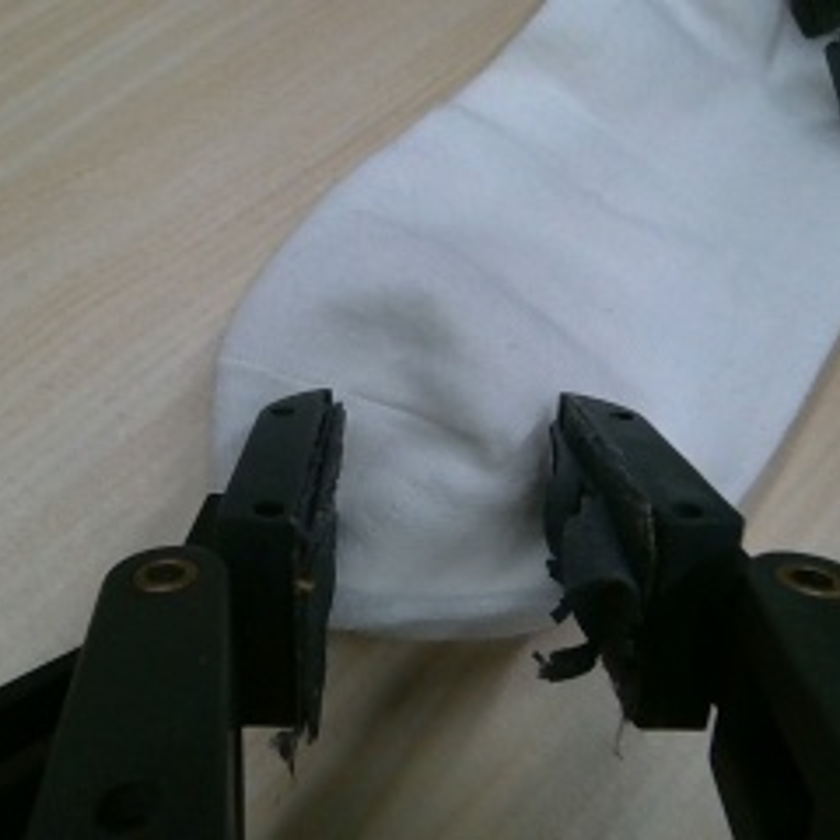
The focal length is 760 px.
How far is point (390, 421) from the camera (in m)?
0.104
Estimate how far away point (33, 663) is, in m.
0.102
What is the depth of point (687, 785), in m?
0.104
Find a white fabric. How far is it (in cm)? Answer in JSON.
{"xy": [610, 239], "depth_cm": 13.2}
